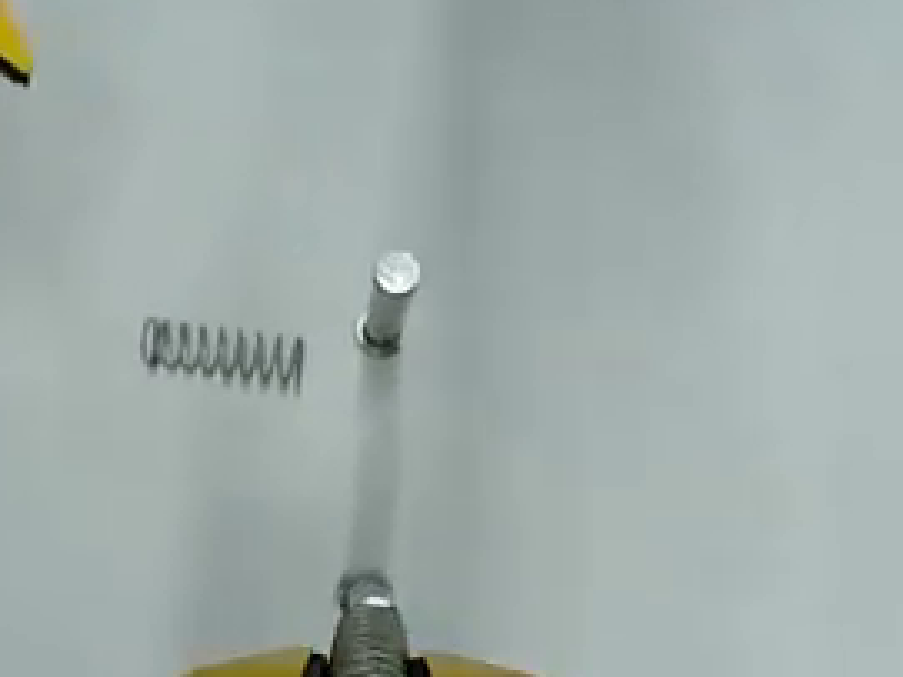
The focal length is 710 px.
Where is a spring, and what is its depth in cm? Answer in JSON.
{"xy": [174, 345], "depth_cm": 23.0}
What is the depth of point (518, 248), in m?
0.24
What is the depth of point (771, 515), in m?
0.22
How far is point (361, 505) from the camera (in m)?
0.22
